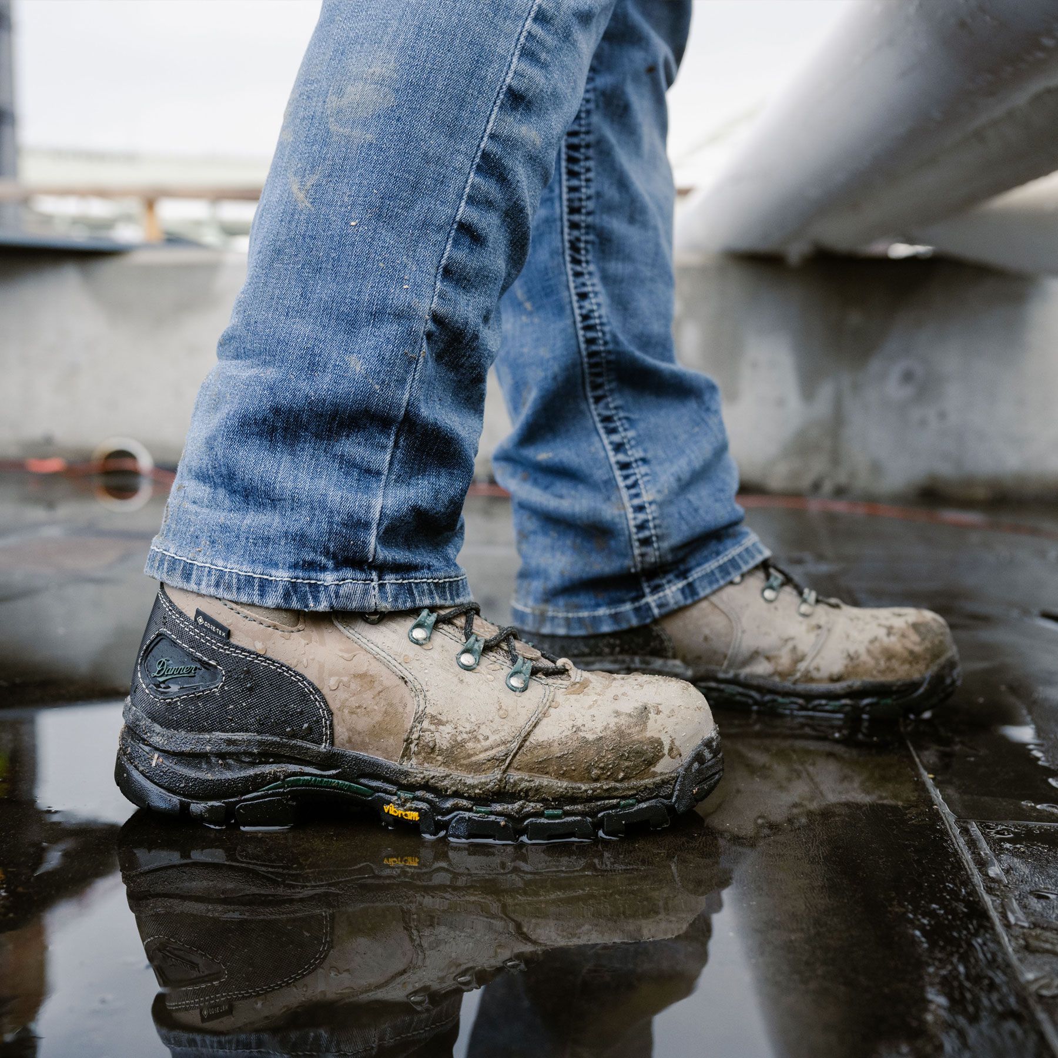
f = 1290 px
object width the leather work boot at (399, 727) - 108 mm
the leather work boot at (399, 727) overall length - 300 mm
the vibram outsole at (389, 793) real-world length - 295 mm
